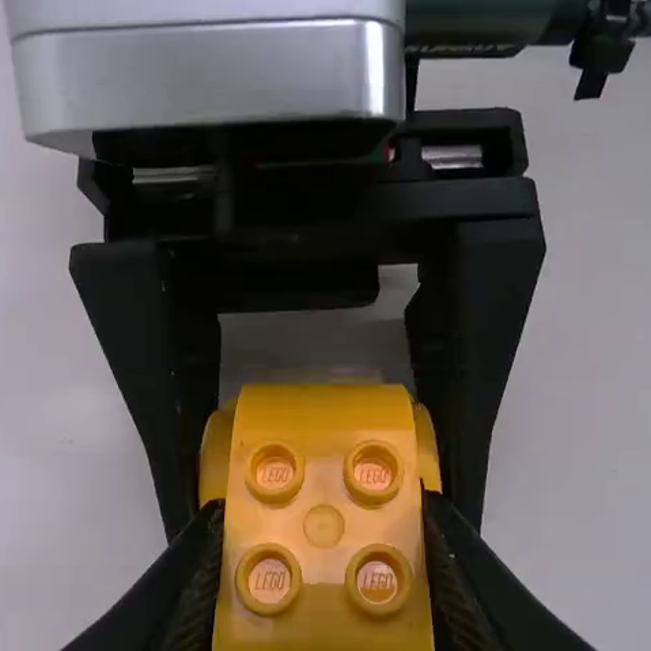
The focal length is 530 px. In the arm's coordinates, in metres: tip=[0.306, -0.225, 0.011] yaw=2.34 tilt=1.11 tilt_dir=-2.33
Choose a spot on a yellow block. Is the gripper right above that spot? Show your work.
Yellow block: pixel (324, 553)
Going straight down, the gripper lands at: (324, 523)
Gap right in the image ≈ 0.000 m
Gap up in the image ≈ -0.008 m
Image right, in the arm's axes = (cos(yaw), sin(yaw)) = (cos(2.34), sin(2.34)) = (-0.696, 0.718)
Image up, in the arm's axes = (-sin(yaw), cos(yaw)) = (-0.718, -0.696)
Move = gap right × image right + gap up × image up = 0.000 × (-0.696, 0.718) + (-0.008) × (-0.718, -0.696) = (0.006, 0.006) m
Goal = tip + move = (0.306, -0.225) + (0.006, 0.006) = (0.312, -0.219) m
Length of the move = √(0.006² + 0.006²) = 0.008 m
Lined up (within 0.02 m)? 0.008 < 0.02, so yes
